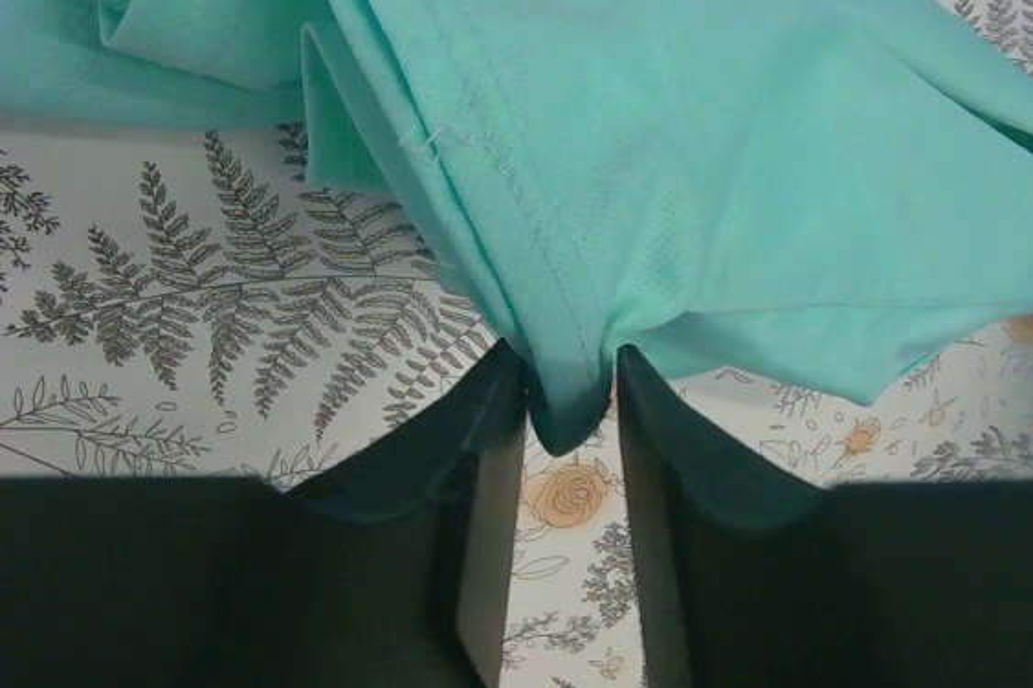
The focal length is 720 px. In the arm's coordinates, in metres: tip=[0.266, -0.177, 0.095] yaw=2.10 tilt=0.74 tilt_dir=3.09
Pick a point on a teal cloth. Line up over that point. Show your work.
Teal cloth: at (670, 122)
Going straight down, the gripper lands at: (566, 357)
Offset right in the image ≈ 0.044 m
Offset up in the image ≈ 0.045 m
Image right, in the arm's axes = (cos(yaw), sin(yaw)) = (cos(2.10), sin(2.10)) = (-0.505, 0.863)
Image up, in the arm's axes = (-sin(yaw), cos(yaw)) = (-0.863, -0.505)
Move = offset right × image right + offset up × image up = 0.044 × (-0.505, 0.863) + 0.045 × (-0.863, -0.505) = (-0.061, 0.015) m
Target = tip + move = (0.266, -0.177) + (-0.061, 0.015) = (0.205, -0.162) m
Length of the move = √((-0.061)² + 0.015²) = 0.063 m
Already lined up (within 0.02 m)? 0.063 ≥ 0.02, so no
